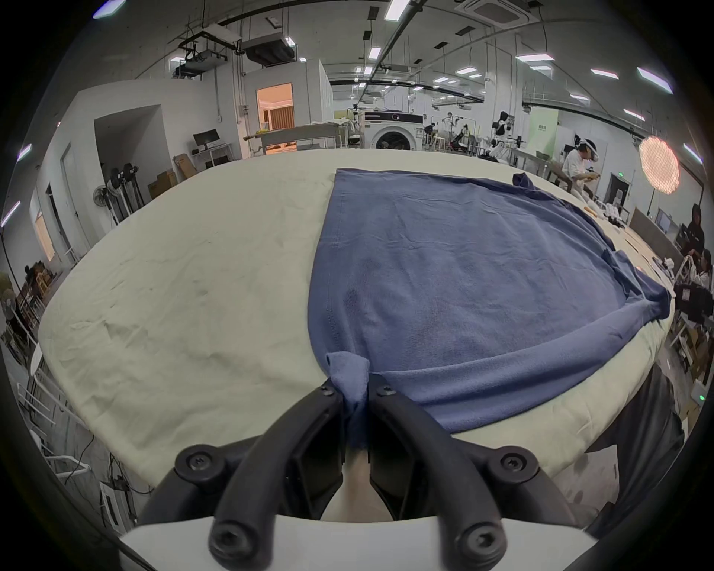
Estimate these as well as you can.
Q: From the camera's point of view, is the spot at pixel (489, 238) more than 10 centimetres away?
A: Yes.
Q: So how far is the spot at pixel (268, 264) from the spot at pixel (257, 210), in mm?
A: 156 millimetres.
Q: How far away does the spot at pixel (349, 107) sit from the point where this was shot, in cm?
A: 553.5 centimetres.
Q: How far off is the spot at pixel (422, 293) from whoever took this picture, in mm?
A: 145 millimetres.
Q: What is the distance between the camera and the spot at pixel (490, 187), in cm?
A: 36.6 centimetres.
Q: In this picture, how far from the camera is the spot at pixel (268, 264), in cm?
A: 18.3 centimetres.
